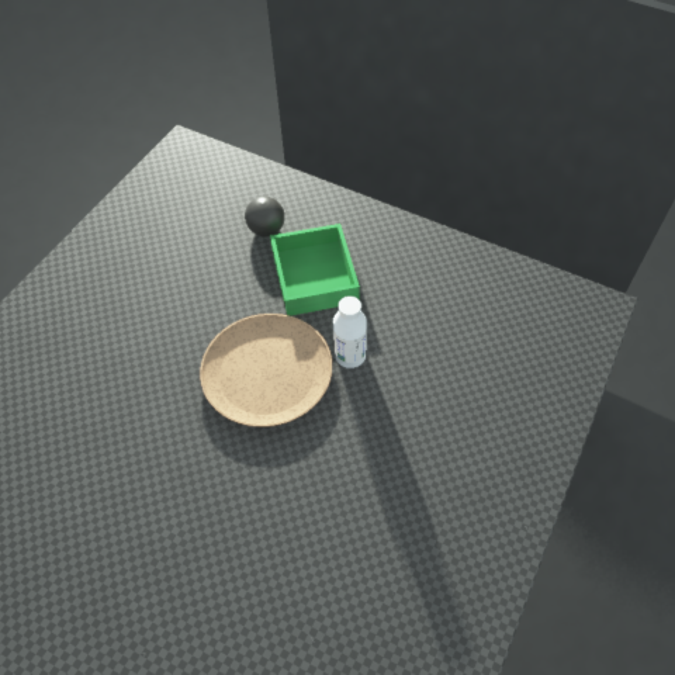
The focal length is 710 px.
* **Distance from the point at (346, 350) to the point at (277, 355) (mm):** 114 mm
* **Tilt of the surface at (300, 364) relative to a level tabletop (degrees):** 0 degrees
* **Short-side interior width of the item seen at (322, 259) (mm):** 105 mm
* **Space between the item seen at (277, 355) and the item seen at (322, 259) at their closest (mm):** 11 mm
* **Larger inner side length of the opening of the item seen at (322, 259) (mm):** 123 mm
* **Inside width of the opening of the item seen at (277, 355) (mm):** 187 mm
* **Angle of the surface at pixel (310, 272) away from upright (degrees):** 90 degrees
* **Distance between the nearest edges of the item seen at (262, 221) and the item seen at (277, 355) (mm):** 157 mm
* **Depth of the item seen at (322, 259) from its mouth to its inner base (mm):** 36 mm
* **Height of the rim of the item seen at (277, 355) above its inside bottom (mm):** 15 mm
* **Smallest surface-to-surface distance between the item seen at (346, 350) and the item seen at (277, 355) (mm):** 8 mm
